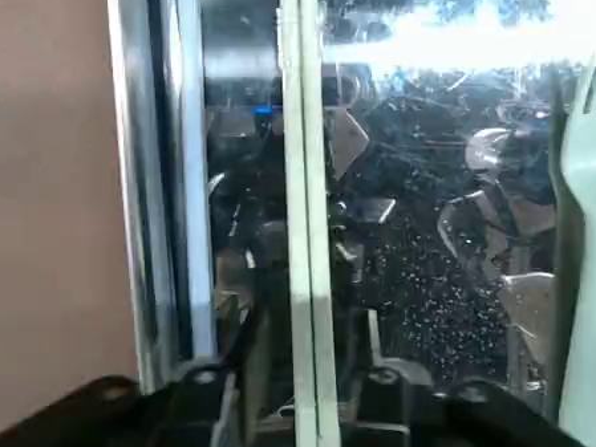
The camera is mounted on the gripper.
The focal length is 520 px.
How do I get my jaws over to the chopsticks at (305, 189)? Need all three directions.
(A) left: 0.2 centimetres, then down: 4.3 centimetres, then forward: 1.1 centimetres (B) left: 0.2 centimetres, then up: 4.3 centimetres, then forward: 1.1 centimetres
B
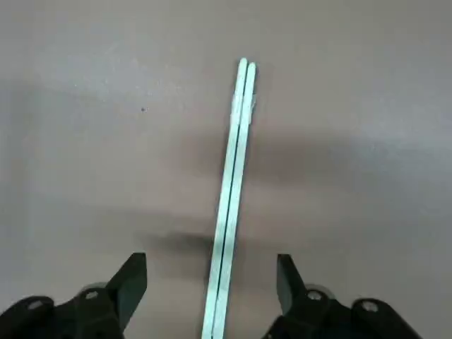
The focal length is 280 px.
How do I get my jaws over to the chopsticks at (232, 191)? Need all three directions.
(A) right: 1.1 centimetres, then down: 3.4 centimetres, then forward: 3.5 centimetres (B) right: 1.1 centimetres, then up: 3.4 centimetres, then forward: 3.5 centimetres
B
